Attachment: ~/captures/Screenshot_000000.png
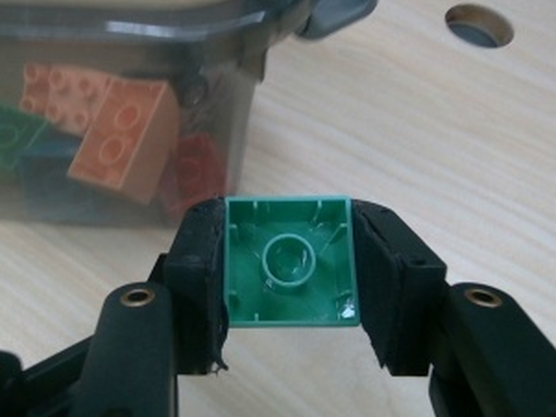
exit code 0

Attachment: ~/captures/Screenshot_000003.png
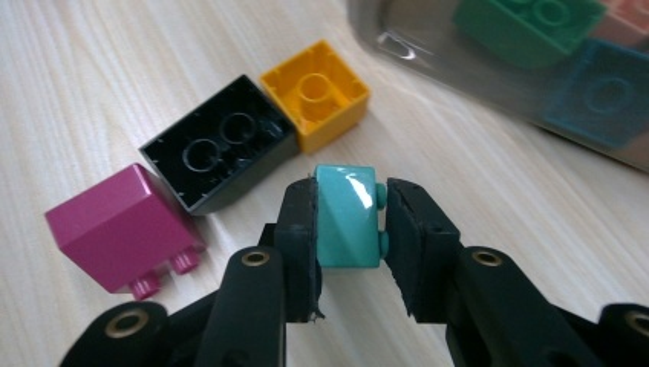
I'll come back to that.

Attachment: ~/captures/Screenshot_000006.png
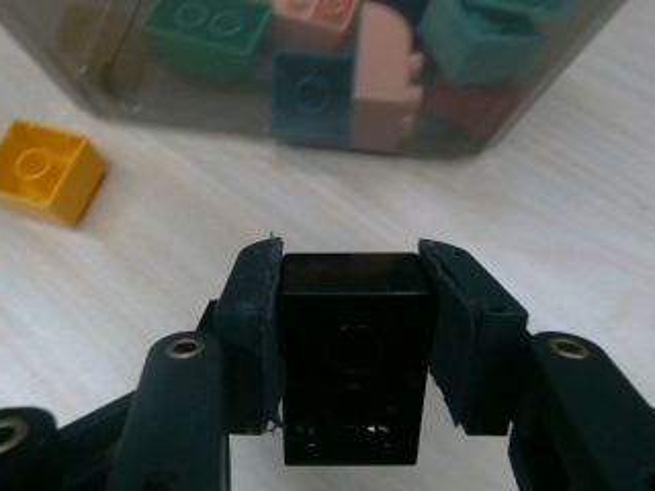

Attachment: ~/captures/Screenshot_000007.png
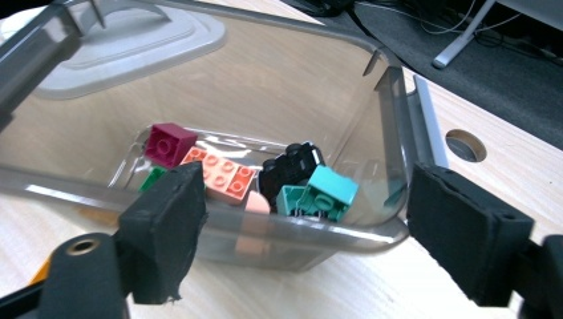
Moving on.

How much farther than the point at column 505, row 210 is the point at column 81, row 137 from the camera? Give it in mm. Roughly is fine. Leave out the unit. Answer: 200
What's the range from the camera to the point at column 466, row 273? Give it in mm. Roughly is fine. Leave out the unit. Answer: 72
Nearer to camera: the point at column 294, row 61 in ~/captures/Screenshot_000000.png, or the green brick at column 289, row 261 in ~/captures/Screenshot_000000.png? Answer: green brick at column 289, row 261 in ~/captures/Screenshot_000000.png
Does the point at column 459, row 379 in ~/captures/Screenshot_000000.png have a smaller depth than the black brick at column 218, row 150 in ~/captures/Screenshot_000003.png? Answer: yes
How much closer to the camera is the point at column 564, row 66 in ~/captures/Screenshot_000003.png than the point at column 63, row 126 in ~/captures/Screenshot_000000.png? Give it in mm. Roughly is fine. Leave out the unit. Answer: 63
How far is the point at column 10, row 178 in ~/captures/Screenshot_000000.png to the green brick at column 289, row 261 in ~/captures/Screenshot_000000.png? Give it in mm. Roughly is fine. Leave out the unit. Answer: 157
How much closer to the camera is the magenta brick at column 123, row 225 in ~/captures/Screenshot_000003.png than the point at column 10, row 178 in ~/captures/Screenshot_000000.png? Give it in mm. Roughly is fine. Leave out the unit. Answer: 77
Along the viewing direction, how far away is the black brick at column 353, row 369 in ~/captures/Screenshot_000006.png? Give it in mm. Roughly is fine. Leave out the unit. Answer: 87
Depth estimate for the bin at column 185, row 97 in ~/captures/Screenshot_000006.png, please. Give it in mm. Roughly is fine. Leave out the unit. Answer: 185
